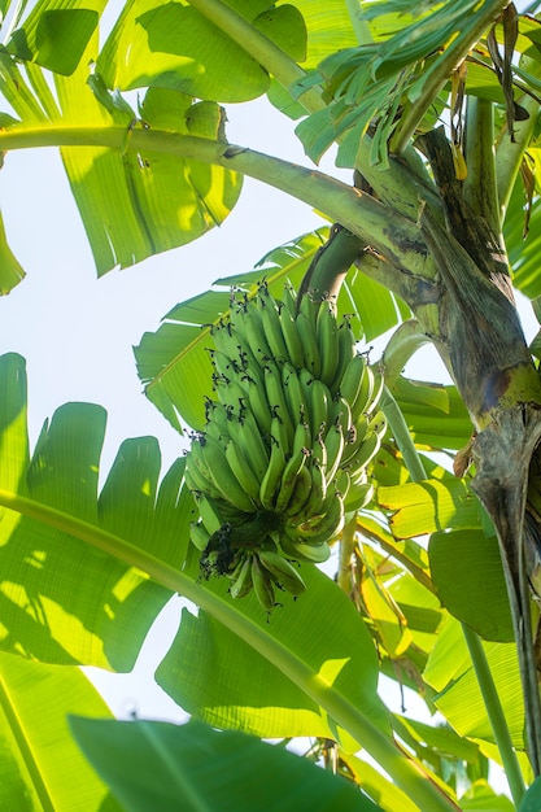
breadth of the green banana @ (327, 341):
0.1 feet.
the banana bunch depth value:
6.8 feet.
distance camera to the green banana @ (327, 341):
7.3 feet.
